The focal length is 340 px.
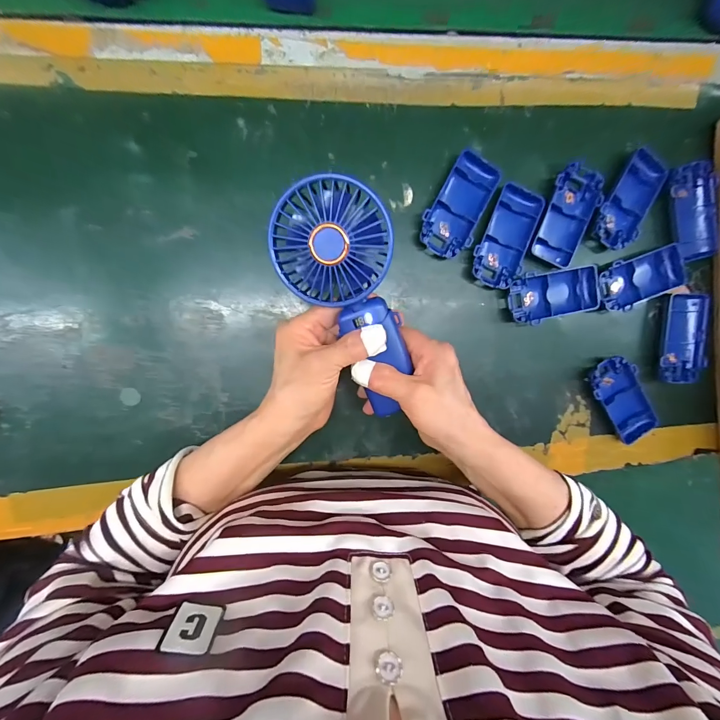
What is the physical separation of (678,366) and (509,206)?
262 millimetres

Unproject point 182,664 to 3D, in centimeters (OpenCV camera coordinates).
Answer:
(-7.9, 13.6, 15.3)

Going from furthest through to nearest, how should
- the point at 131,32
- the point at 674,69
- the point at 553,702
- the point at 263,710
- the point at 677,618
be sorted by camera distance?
the point at 674,69, the point at 131,32, the point at 677,618, the point at 553,702, the point at 263,710

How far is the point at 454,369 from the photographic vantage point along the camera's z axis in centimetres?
25.3

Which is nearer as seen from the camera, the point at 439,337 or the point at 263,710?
the point at 263,710

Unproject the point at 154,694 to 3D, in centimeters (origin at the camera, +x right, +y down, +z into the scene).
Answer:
(-8.6, 13.9, 14.3)

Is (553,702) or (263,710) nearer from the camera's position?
(263,710)

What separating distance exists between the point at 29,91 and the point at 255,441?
33.5cm

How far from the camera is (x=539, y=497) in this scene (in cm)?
26.8

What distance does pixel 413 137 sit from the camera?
31.8 cm

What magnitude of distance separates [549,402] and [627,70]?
33.1 centimetres

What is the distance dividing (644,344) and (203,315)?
0.459 m

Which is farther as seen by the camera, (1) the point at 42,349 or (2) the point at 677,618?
(1) the point at 42,349

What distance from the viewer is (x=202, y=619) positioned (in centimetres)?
17.2

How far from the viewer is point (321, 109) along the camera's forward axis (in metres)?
0.306

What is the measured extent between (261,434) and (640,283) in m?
0.404

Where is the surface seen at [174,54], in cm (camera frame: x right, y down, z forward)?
(-15.4, -25.3, 28.5)

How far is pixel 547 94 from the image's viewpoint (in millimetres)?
328

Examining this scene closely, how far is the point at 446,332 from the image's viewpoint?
0.347 metres

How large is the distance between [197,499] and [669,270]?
0.498m

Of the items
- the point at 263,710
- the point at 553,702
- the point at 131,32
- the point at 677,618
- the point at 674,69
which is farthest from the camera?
the point at 674,69

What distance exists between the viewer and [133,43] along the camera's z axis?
283 mm

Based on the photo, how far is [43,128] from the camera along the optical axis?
28.1cm
